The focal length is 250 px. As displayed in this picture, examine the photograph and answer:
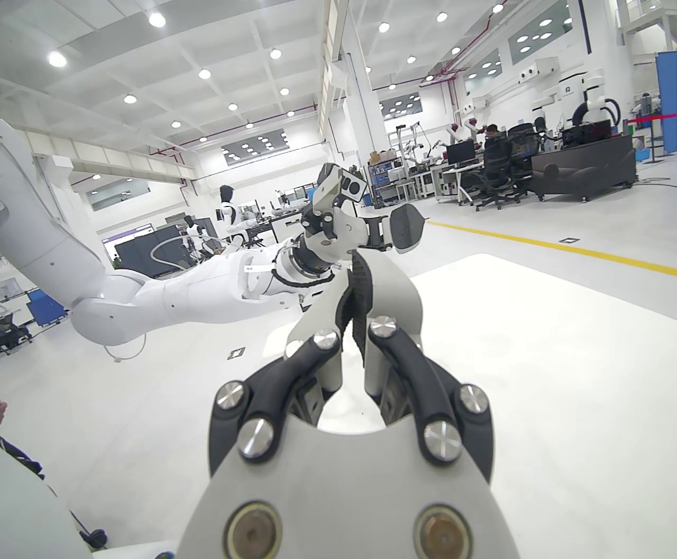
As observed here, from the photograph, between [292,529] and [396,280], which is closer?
[292,529]

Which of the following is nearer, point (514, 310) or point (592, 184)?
point (514, 310)

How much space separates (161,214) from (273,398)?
312.50 inches

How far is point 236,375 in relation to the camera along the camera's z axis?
6.202 ft

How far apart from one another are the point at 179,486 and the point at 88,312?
121.5cm

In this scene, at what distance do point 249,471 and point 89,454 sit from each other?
7.947 feet

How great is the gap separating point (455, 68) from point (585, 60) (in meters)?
2.962

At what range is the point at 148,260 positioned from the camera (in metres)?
5.459

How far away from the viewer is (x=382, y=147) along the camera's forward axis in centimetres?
570.4

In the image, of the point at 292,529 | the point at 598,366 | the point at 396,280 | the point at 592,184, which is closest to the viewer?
the point at 292,529

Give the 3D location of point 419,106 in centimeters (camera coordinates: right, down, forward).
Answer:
(211.2, -426.9, 668.5)

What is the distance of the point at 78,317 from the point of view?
37.8 centimetres

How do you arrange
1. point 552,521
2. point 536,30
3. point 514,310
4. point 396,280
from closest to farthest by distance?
point 396,280, point 552,521, point 514,310, point 536,30

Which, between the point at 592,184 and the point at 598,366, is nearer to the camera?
the point at 598,366

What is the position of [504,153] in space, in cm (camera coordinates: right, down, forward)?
(255.7, -173.7, 386.3)

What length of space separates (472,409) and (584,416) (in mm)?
288

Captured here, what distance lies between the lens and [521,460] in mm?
222

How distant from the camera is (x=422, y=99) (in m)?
6.678

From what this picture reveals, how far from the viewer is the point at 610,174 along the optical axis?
288.5 centimetres

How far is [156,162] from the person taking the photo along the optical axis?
6318 millimetres

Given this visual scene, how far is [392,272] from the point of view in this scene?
0.115m

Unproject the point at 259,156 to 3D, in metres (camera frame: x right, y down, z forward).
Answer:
(-2.171, -2.920, 6.708)

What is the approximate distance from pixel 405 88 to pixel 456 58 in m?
1.433
